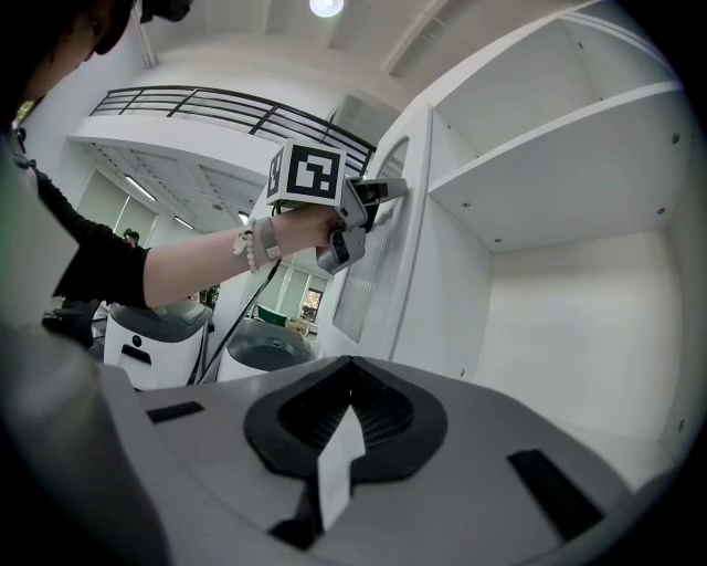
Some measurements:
Distance of the point at (x=375, y=276) from the lens? Measure in centimeters. Digits only.
Answer: 28.2
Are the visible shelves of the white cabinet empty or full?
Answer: Empty
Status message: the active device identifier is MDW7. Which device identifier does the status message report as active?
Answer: MDW7
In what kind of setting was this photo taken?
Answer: The photo was taken in a bright indoor space with white walls and a railed upper level.
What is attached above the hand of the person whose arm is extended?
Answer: A cube with a black-and-white square marker
